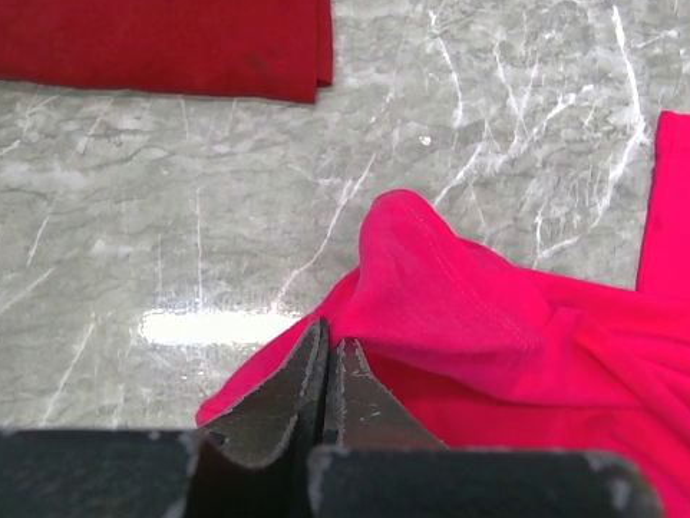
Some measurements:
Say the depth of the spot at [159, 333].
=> 31.7 cm
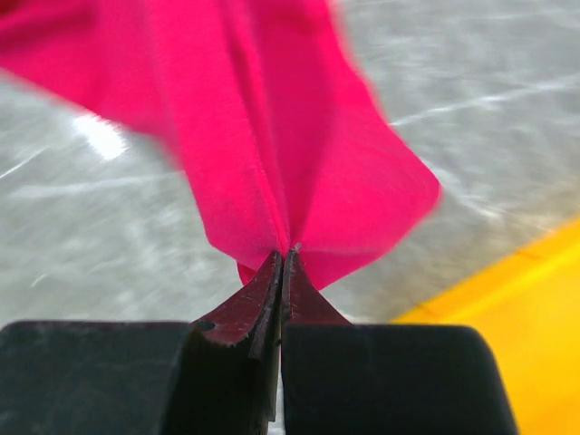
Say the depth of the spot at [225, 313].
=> 8.5 cm
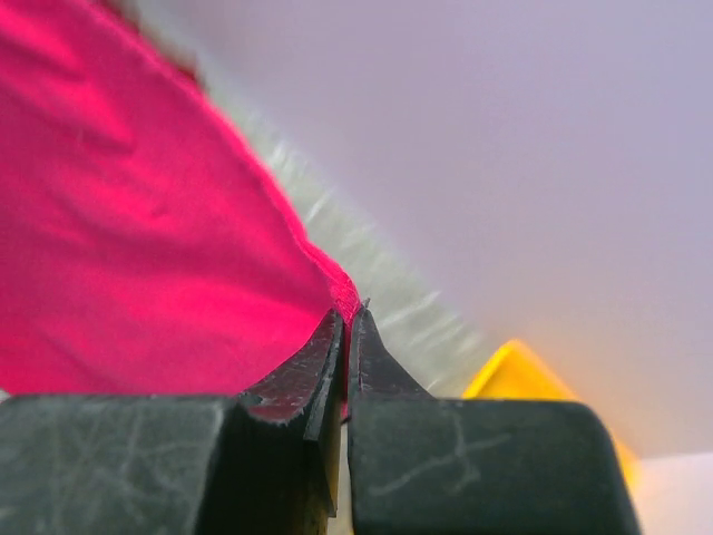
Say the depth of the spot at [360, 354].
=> 10.2 cm
